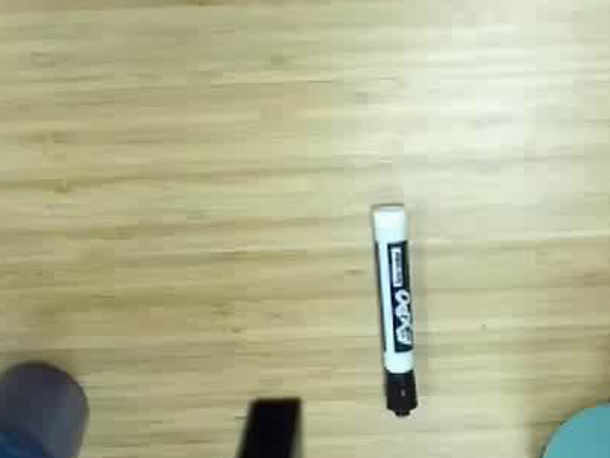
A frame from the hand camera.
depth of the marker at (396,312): 61.7 cm.
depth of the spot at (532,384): 64.1 cm.
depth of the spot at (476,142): 60.5 cm.
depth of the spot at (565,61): 59.2 cm.
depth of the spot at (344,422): 65.0 cm.
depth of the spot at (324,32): 59.3 cm.
